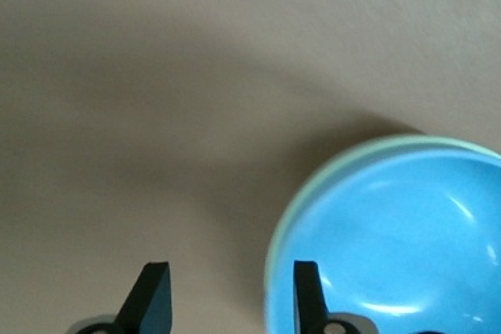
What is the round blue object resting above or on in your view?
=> It is over a plain beige-grey surface, with a pale green rim showing around its edge.
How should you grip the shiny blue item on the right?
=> Gently pinch its rim, keeping it level.
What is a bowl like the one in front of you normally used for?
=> It is normally used for holding or serving food.
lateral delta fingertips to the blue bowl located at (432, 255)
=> right 96 mm
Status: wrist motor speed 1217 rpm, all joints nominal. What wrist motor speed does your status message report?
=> The reported wrist motor speed is 1217 rpm.
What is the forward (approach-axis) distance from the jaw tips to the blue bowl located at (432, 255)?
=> 95 mm
